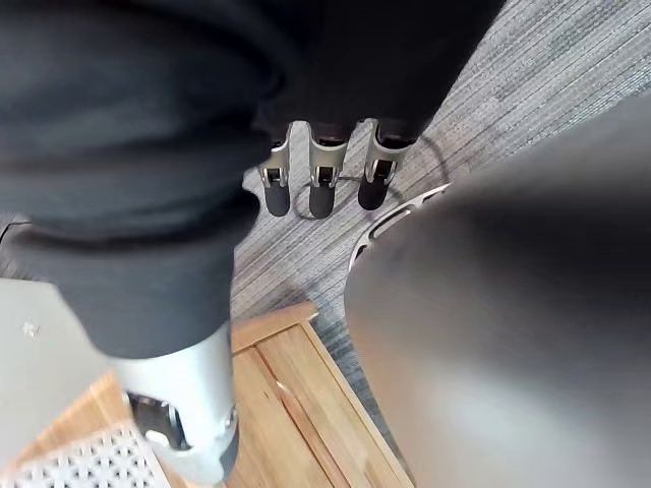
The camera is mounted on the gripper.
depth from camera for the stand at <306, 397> About 46.2 centimeters
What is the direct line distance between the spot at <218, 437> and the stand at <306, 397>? About 40.4 centimeters
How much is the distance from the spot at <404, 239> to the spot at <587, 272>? About 4.7 centimeters
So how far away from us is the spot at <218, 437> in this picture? About 9.1 centimeters
